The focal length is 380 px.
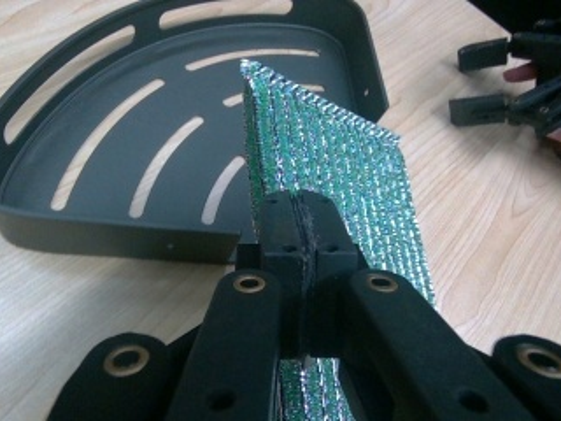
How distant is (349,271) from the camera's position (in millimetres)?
83

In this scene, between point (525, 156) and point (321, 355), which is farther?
point (525, 156)

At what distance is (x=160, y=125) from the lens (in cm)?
24.3

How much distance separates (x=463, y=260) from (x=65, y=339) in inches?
9.74

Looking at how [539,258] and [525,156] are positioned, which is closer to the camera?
[539,258]

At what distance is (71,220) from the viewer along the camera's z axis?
0.16m

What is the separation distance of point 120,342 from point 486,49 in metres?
0.40

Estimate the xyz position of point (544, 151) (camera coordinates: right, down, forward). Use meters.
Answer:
(0.240, -0.054, 0.359)

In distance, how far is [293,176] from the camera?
13.7cm

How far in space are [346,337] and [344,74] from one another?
0.930 feet

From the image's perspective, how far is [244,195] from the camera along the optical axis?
9.39 inches

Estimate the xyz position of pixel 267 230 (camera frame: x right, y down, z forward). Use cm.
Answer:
(-0.3, 0.5, 9.1)

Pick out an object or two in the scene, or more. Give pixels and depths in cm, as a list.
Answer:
- green-and-silver sponge (342, 167): 16.1 cm
- dark slotted tray (104, 132): 22.7 cm

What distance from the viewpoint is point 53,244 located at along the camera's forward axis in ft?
0.58

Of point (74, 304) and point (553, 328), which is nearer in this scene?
point (74, 304)

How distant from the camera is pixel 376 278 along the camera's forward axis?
0.251 ft

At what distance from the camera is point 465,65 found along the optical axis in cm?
37.1

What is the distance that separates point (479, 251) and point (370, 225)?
15.7 cm
